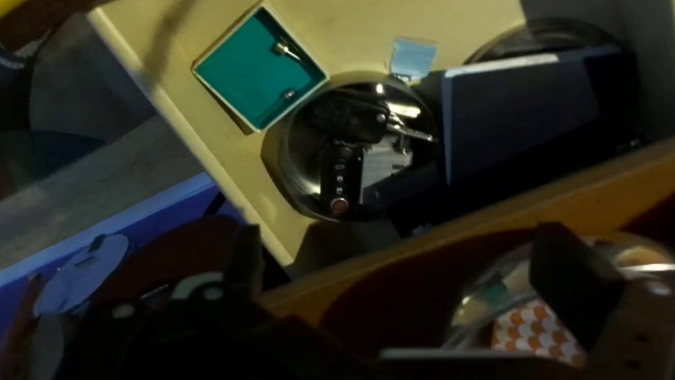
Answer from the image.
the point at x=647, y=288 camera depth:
12.1 centimetres
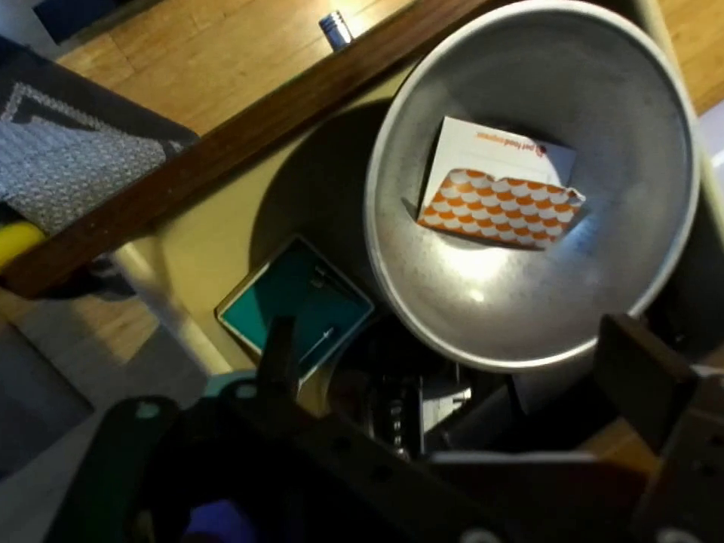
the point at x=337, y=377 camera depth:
37.8 centimetres
